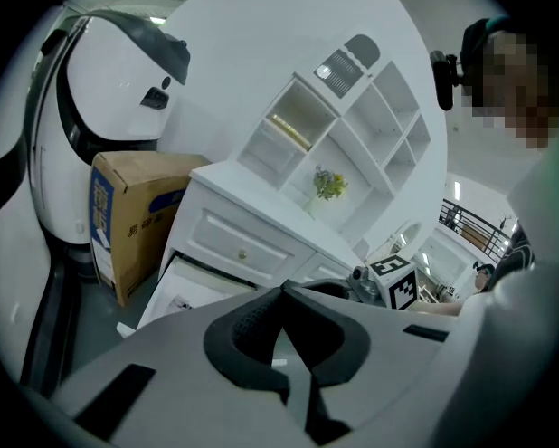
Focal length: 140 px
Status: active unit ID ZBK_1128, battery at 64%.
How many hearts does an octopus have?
An octopus has three hearts.

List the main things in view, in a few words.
Gripper, cabinet, drawers, cardboard box, flowers, marker cube, railing

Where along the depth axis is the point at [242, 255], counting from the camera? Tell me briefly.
Maybe 0.361m.

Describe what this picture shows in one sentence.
A gripper with dark jaws faces a white cabinet with shelves and drawers, with a cardboard box and a black and white machine to the left.

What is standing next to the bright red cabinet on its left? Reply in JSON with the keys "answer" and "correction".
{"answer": "a cardboard box", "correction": "the cabinet is white, not bright red"}

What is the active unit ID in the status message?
The active unit ID is ZBK_1128.

